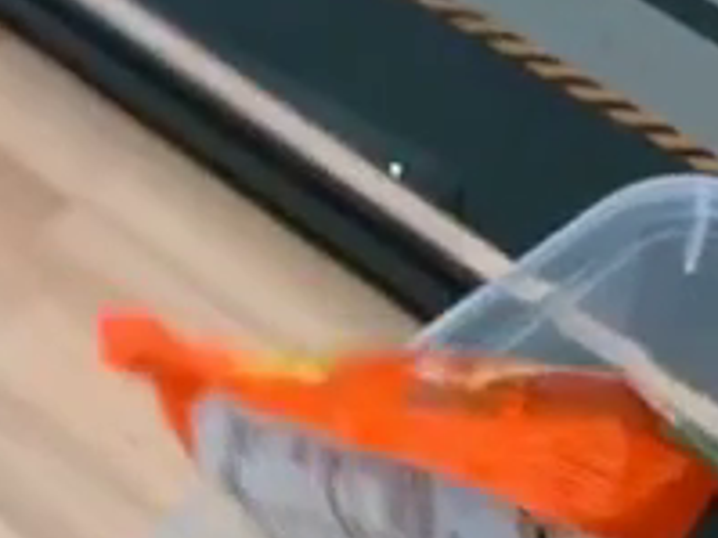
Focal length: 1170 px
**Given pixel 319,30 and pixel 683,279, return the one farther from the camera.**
Pixel 319,30

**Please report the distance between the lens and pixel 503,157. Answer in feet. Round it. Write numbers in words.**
Five feet

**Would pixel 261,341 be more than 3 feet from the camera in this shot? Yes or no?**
No

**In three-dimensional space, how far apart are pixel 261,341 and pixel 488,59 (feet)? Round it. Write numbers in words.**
Four feet

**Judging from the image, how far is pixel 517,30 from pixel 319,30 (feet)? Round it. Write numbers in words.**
One foot

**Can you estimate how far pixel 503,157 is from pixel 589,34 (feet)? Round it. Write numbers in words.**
One foot

